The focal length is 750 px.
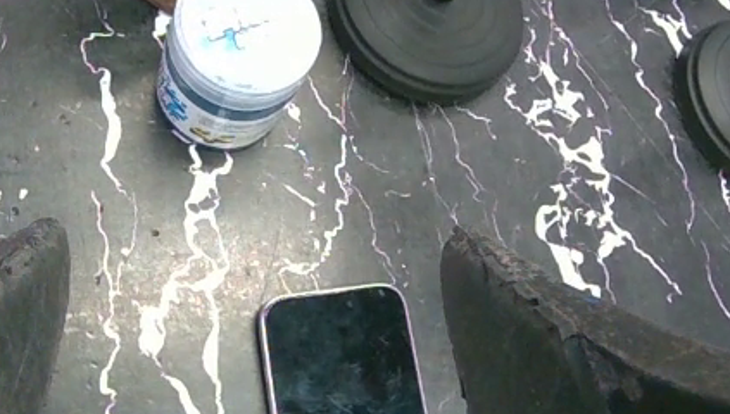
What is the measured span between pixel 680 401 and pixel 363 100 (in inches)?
13.23

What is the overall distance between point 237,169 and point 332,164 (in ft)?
0.163

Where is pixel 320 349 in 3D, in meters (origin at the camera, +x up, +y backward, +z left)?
(-0.064, -0.344, 0.021)

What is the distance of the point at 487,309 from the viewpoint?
0.125 meters

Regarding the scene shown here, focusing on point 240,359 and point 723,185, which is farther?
point 723,185

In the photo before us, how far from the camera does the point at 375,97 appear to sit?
40.1 cm

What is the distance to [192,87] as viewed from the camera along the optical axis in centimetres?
30.7

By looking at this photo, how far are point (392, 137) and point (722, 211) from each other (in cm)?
20.5

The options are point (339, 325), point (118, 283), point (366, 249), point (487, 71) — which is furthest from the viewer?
point (487, 71)

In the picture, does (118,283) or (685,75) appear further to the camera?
(685,75)

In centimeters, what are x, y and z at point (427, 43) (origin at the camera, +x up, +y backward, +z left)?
(8.7, -40.2, -3.2)

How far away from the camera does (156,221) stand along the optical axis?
13.40 inches

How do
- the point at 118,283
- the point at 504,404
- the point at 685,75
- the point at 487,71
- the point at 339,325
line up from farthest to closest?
1. the point at 685,75
2. the point at 487,71
3. the point at 339,325
4. the point at 118,283
5. the point at 504,404

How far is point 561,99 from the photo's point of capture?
0.445 metres

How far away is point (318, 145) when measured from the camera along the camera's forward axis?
0.381m

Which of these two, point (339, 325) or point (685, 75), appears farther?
point (685, 75)

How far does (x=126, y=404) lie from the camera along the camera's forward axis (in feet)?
1.034

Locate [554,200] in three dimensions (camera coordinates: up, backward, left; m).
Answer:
(0.004, -0.423, -0.101)

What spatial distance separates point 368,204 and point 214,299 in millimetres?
93

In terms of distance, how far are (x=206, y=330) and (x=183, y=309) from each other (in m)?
0.014

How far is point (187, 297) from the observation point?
1.104ft

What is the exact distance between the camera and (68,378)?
0.309m
